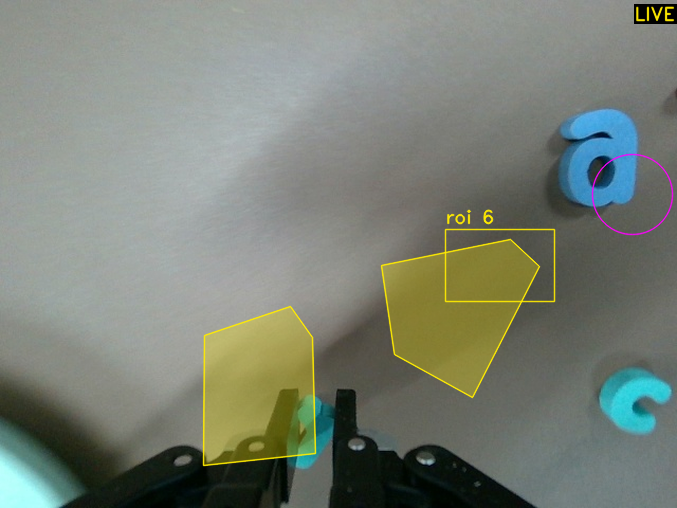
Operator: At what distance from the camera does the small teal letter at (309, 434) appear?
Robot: 15.5 cm.
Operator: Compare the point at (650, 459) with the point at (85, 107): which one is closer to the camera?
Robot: The point at (85, 107).
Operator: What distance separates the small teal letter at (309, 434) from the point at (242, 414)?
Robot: 3.4 cm.
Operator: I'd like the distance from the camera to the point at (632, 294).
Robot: 15.9 cm.
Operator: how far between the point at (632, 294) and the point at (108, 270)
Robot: 20.5 cm.
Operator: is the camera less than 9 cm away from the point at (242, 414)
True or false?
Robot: False.
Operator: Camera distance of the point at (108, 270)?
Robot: 15.8 cm.
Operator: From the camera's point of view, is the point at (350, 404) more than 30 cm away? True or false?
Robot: False.
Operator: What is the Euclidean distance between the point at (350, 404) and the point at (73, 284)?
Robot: 11.7 cm.
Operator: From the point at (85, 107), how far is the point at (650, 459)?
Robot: 26.7 cm.
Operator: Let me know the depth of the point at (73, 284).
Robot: 15.9 cm.
